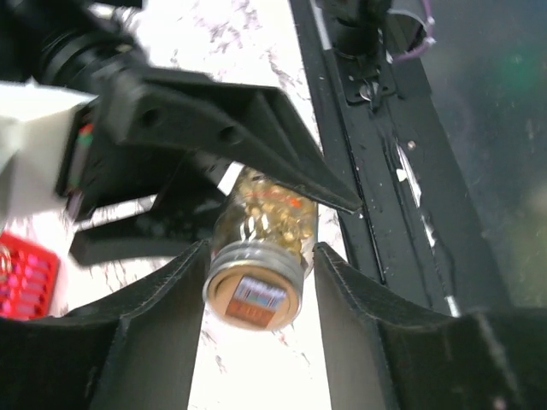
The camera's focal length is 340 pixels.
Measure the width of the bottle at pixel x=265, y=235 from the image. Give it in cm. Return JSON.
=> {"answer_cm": 4.8}
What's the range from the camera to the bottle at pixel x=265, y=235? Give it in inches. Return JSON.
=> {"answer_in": 5.4}
